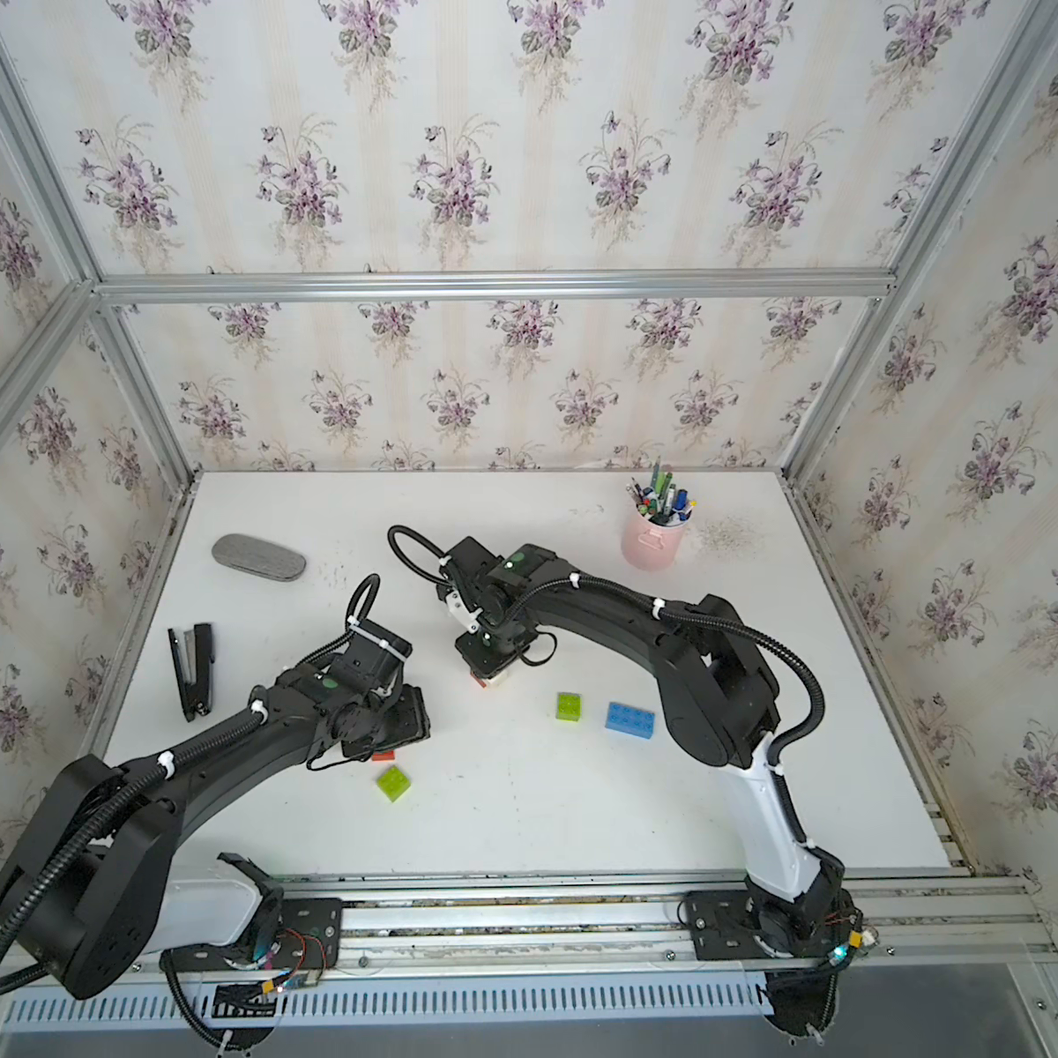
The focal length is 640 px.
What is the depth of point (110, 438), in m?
1.03
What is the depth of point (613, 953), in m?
0.73
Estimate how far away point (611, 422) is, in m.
1.19
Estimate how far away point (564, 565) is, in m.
0.69
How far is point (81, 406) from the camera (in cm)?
92.8
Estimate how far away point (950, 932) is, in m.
0.76
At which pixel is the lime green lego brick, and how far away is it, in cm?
(393, 783), 84.0 cm
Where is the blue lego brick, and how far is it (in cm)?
(620, 717), 89.7 cm
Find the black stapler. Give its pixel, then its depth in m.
(194, 647), 0.952 m
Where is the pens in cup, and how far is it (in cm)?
(661, 503), 105.8 cm
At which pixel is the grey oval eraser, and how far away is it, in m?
(255, 555), 1.046 m
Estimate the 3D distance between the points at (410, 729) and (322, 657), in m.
0.15
